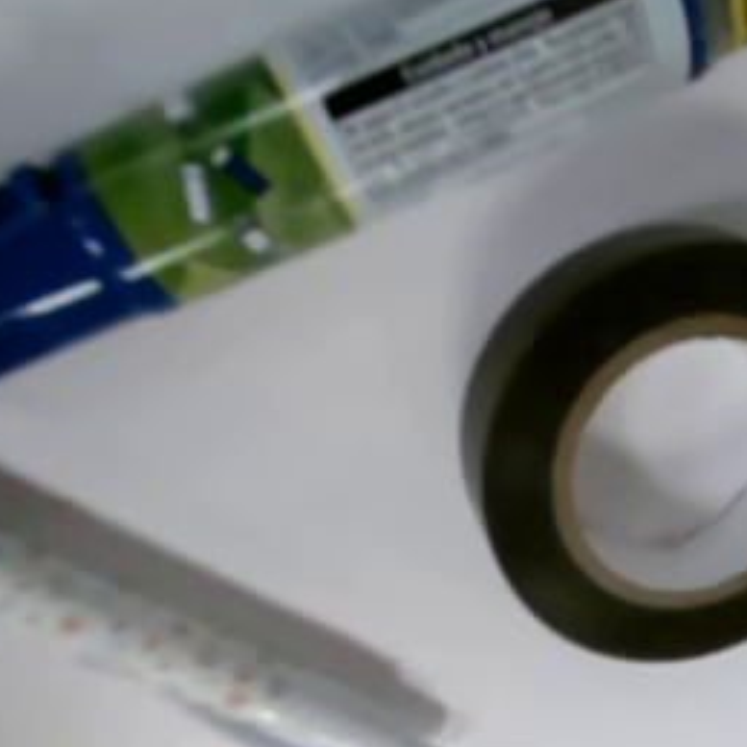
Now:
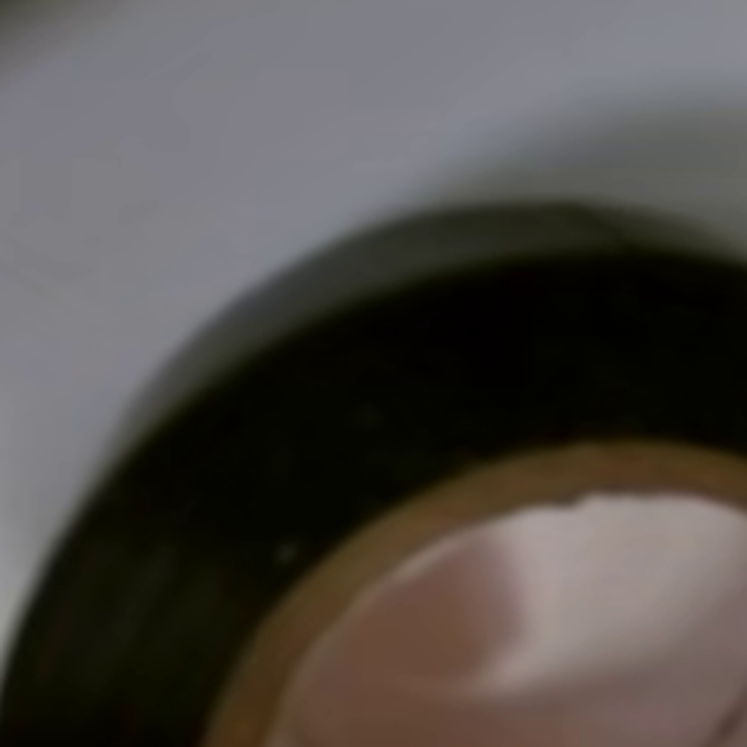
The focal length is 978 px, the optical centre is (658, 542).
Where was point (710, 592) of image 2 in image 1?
[742, 418]
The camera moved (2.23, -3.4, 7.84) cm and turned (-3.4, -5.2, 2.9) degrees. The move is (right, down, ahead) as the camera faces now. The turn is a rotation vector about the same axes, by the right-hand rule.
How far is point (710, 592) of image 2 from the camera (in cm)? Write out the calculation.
Same point in image 1: (742, 418)
Lens distortion: small
Without the rotation = (742, 418) rotated by (3.4, 5.2, -2.9) degrees = (826, 350)
Shift in y = 350 - 592 = -242 px
Pixels from centre = 350 - 542 = -192 px
Depth = (focal length * move down - pixels from centre * move ahead) / shift = (978 * (-3.4) - (-192) * 7.84) / (-242) = (-3325.2 - (-1505.28)) / (-242) = -1819.92 / (-242) = 7.5 cm
